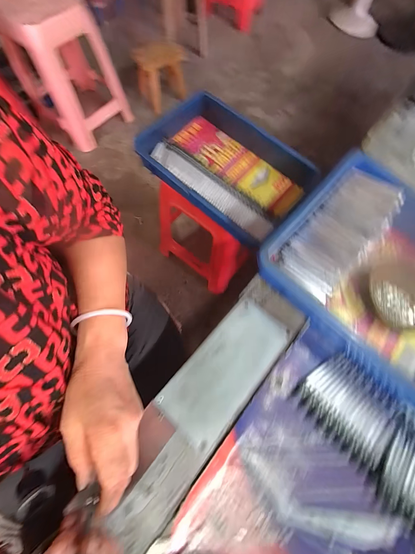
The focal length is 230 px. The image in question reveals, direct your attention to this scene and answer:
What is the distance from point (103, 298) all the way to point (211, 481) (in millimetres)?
265

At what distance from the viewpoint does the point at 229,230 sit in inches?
21.97

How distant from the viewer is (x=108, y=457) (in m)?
0.197

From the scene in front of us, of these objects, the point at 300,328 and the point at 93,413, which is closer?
the point at 93,413

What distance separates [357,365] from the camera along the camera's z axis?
13.43 inches

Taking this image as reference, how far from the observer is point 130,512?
0.278 meters

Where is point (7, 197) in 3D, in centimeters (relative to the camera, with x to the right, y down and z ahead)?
(-13.2, -5.4, 15.3)

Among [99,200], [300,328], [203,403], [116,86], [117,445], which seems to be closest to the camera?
[117,445]

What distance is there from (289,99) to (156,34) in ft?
3.146

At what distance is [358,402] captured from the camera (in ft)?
1.074

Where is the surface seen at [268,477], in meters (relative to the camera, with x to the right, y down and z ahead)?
(0.079, 0.256, 0.294)

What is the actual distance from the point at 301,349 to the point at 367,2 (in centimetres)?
258.7

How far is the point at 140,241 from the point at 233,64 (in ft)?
4.171

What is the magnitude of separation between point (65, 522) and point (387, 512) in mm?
374

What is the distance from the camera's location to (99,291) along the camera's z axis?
0.267 m

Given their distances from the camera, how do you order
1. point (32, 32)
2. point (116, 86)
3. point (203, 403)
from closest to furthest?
point (203, 403) → point (32, 32) → point (116, 86)

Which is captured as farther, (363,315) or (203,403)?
(363,315)

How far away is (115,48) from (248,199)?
4.537ft

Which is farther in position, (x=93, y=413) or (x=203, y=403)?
(x=203, y=403)

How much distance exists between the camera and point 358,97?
127.0 cm

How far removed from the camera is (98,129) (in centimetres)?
116.0

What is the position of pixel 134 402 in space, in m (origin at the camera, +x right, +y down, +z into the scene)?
(-0.074, 0.128, 0.236)

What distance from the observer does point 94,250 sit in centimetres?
27.7
